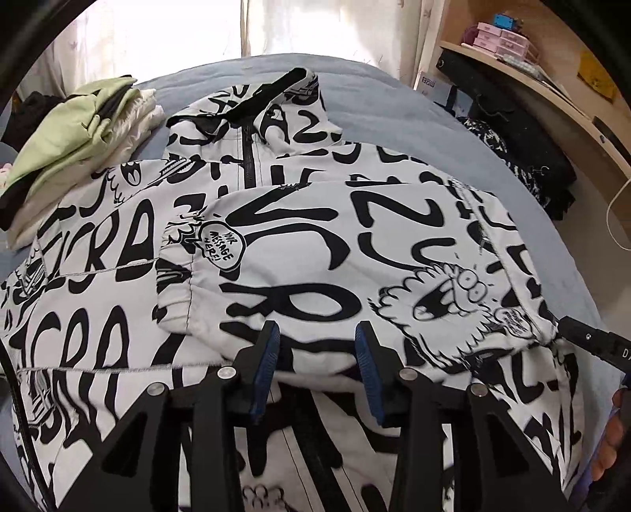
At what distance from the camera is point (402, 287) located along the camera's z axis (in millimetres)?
188

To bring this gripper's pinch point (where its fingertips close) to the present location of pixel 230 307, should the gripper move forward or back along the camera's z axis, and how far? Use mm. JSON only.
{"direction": "forward", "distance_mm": 25}

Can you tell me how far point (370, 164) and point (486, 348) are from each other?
0.815 feet

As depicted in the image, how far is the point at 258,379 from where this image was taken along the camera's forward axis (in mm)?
78

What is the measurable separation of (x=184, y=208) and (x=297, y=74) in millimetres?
285

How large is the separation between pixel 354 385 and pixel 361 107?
489 mm

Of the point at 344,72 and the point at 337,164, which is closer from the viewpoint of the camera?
the point at 337,164

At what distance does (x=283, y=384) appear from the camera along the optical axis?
143 millimetres

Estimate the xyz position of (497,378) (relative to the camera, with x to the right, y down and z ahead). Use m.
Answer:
(0.150, 0.091, 0.143)

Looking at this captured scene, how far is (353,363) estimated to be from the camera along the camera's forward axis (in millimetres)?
141

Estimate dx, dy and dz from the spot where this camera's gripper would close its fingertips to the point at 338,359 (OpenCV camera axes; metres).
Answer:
(0.015, 0.022, 0.011)

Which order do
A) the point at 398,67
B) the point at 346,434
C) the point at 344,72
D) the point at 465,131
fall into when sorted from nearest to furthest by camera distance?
the point at 346,434, the point at 465,131, the point at 344,72, the point at 398,67

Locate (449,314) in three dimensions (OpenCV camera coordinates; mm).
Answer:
(111, 38, 177)

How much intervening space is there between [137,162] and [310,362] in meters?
0.30

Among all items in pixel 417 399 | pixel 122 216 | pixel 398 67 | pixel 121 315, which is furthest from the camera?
pixel 398 67

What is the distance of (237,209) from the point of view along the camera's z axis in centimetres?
21.0

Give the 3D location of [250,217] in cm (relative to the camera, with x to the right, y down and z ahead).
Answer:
(-5.7, -4.4, 20.7)

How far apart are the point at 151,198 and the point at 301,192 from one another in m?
0.17

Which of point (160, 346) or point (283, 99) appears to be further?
point (283, 99)

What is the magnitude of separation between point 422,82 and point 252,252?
1250mm

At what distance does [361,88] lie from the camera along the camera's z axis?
0.49m

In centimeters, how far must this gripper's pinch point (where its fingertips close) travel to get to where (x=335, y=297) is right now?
5.3

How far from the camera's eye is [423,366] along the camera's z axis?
0.466ft

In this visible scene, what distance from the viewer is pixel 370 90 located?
0.49 meters

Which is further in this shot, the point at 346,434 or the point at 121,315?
the point at 121,315

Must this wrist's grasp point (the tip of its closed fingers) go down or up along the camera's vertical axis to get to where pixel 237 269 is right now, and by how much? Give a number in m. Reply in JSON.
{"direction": "up", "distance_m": 0.033}

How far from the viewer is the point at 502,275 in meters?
0.20
